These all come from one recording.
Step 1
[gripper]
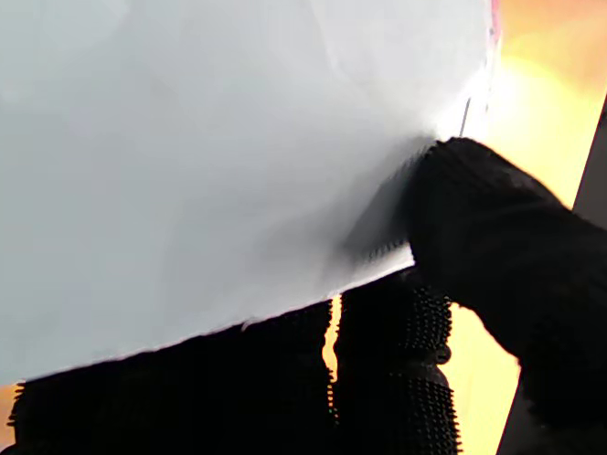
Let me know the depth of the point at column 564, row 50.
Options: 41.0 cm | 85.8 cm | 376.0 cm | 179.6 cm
85.8 cm
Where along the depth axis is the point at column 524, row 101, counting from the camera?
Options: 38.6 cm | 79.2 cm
79.2 cm
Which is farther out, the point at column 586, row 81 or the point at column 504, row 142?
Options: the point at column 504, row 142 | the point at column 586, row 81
the point at column 586, row 81
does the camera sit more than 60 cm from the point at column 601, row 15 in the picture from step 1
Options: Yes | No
Yes
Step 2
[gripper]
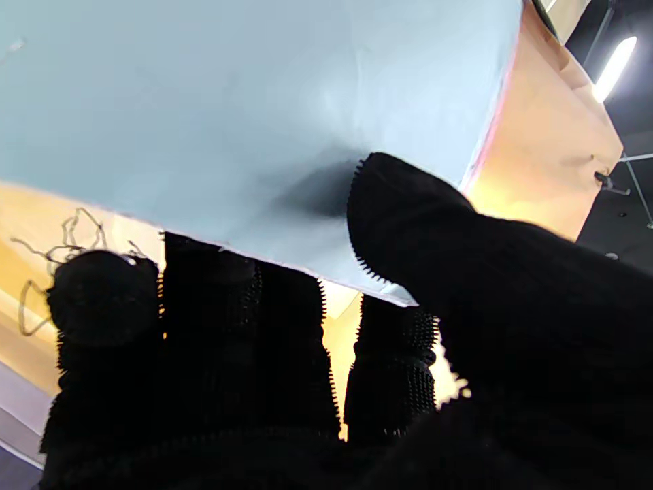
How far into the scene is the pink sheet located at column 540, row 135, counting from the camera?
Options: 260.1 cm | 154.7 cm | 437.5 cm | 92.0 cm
92.0 cm
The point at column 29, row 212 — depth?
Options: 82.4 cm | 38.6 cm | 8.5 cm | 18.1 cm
38.6 cm
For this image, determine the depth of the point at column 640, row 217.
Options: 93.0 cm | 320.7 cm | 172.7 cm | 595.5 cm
320.7 cm
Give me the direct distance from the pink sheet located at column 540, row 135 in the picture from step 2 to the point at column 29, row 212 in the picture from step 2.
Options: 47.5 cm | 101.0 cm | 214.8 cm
101.0 cm
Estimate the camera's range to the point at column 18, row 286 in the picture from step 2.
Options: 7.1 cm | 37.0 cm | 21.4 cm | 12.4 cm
37.0 cm
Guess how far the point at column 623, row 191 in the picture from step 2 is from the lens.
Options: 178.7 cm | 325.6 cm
325.6 cm
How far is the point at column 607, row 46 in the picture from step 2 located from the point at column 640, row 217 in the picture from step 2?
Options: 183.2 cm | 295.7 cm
183.2 cm
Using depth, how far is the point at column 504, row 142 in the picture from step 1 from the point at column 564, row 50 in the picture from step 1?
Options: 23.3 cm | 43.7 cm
23.3 cm
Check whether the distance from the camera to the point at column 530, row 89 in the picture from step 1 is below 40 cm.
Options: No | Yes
No
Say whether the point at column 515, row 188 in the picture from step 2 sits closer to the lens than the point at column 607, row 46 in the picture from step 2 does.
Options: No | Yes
Yes
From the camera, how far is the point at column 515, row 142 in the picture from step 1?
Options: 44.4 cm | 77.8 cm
77.8 cm
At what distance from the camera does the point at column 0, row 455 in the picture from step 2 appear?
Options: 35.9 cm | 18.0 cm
35.9 cm
